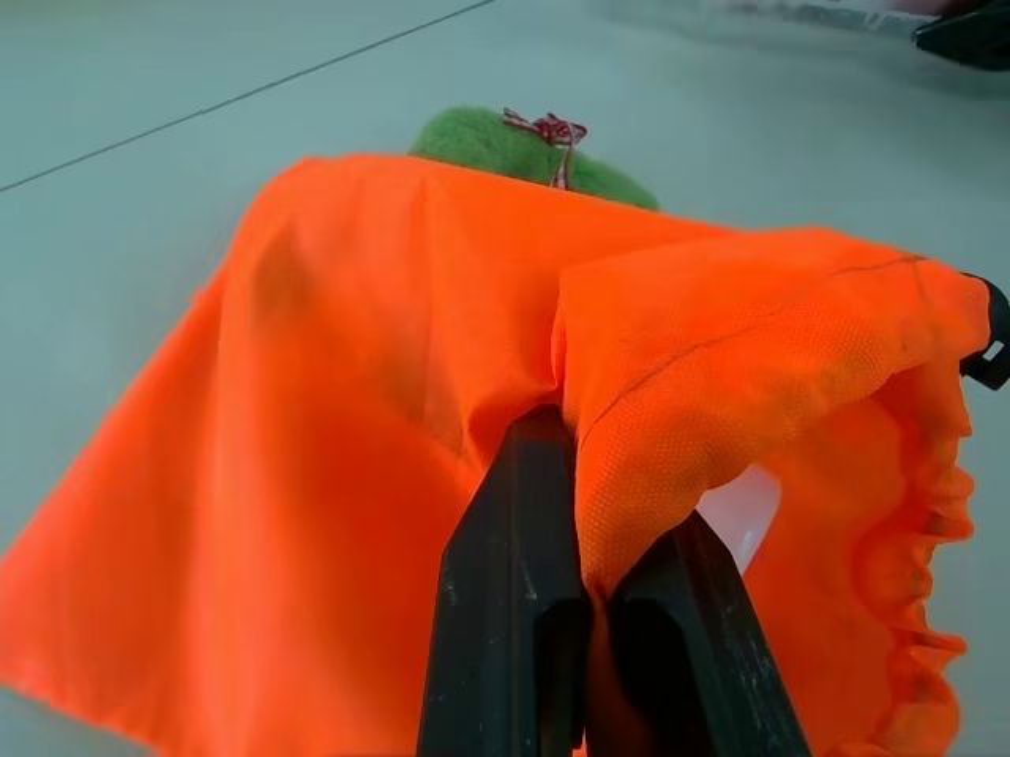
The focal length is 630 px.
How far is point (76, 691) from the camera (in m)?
0.12
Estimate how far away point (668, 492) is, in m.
0.06
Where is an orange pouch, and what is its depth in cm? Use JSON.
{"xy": [393, 426], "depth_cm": 11.5}
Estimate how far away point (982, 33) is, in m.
0.24
